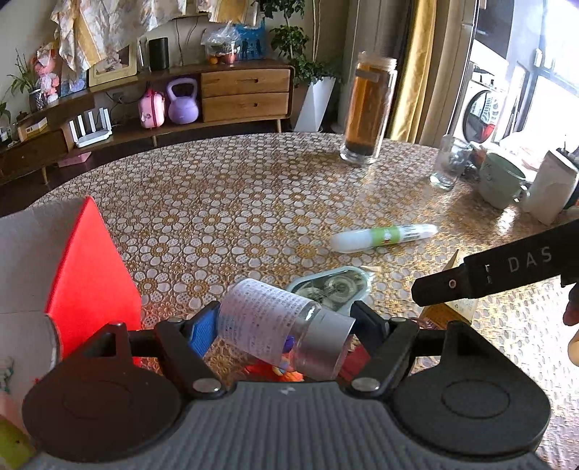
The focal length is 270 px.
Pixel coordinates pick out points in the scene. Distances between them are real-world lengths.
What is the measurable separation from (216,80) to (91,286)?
1423mm

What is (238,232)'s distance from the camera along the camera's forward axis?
275 millimetres

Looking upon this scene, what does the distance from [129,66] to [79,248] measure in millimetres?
1697

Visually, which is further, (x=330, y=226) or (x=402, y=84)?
(x=402, y=84)

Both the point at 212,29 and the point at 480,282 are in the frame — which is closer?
the point at 480,282

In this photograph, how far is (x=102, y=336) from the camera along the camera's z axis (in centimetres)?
7.5

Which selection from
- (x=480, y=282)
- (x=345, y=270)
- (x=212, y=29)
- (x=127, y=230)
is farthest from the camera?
(x=212, y=29)

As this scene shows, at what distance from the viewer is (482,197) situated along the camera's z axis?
37.5 centimetres

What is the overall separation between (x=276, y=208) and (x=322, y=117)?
61.02 inches

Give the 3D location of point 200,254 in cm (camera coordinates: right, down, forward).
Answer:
(-8.2, 1.3, 24.9)

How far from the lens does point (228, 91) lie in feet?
4.198

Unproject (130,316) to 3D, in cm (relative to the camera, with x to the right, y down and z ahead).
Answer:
(-11.5, 5.6, 16.9)

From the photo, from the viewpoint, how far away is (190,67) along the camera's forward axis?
1236mm

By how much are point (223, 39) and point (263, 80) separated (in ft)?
1.130

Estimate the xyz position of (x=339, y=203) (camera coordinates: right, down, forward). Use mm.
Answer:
(64, -45, 323)

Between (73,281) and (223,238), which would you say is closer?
(73,281)

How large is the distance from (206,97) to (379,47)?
1.044 meters

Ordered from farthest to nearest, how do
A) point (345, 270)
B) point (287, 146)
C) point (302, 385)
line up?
1. point (287, 146)
2. point (345, 270)
3. point (302, 385)

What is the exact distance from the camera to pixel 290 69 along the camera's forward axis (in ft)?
4.254

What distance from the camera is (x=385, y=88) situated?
12.54 inches

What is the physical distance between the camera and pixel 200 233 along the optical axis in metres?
0.270

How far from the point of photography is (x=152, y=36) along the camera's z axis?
1.104 meters

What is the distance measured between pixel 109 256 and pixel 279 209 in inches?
7.66
